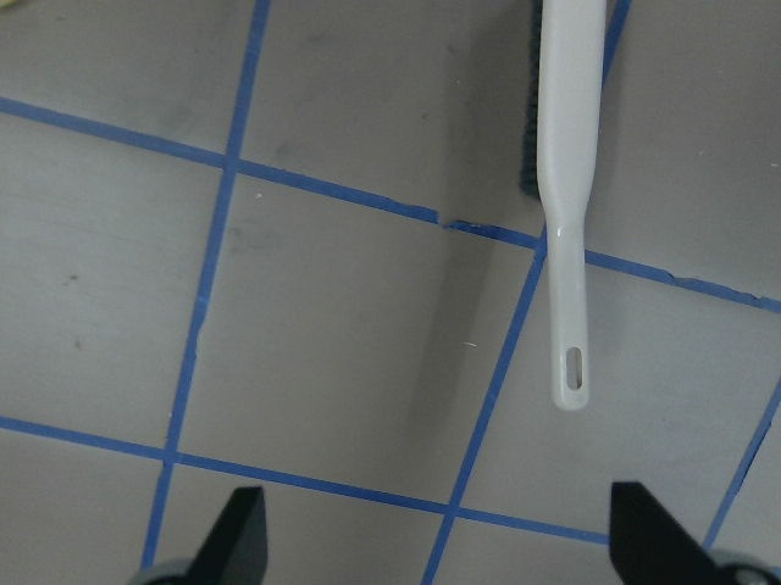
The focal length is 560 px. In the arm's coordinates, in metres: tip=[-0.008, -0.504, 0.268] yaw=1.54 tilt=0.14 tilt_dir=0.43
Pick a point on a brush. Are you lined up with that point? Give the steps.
Brush: pixel (563, 116)
Going straight down, the gripper lands at: (387, 291)
Gap right in the image ~ 0.110 m
Gap up in the image ~ 0.123 m
Image right, in the arm's axes = (cos(yaw), sin(yaw)) = (cos(1.54), sin(1.54)) = (0.031, 1.000)
Image up, in the arm's axes = (-sin(yaw), cos(yaw)) = (-1.000, 0.031)
Move = gap right * image right + gap up * image up = 0.110 * (0.031, 1.000) + 0.123 * (-1.000, 0.031) = (-0.120, 0.114) m
New position = tip + move = (-0.008, -0.504) + (-0.120, 0.114) = (-0.128, -0.390) m
Length of the move = sqrt((-0.120)**2 + 0.114**2) = 0.166 m
Lined up (within 0.02 m)? 0.166 >= 0.02, so no
